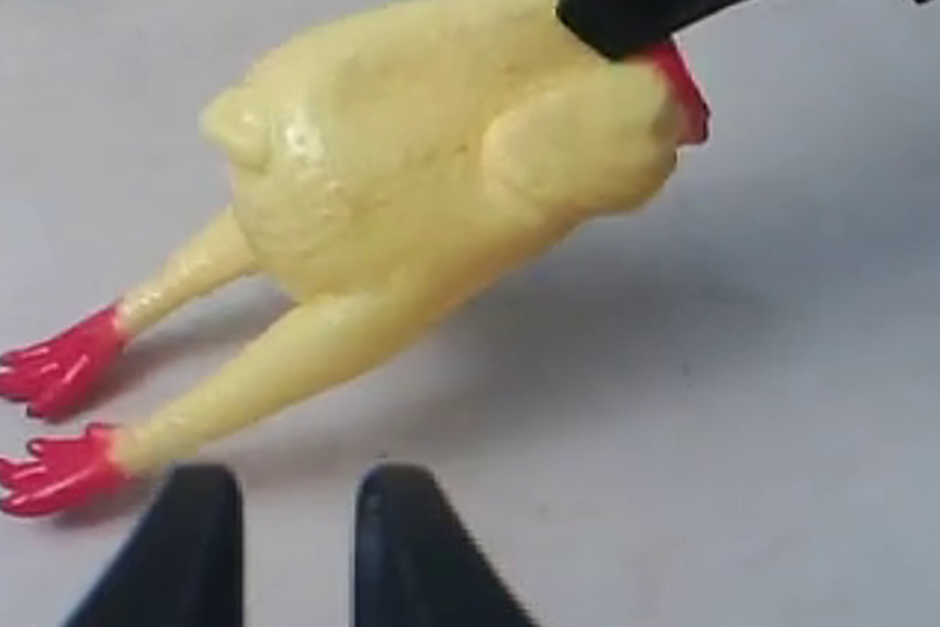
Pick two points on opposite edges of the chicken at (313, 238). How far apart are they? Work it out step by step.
Physical size ≈ 8.1 cm
Endpoints: (225, 92), (386, 358)
Size in the image = √((386 - 225)² + (358 - 92)²) = 311 px
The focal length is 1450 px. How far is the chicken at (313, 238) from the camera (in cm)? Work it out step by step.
Distance from the camera = focal length · physical size / size in the image = 1450 · 8.1 / 311 = 37.8 cm
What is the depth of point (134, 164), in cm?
52.8
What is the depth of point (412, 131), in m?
0.360
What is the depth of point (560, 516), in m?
0.438
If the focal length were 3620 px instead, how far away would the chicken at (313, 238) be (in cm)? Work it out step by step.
Distance from the camera = focal length · physical size / size in the image = 3620 · 8.1 / 311 = 94.3 cm
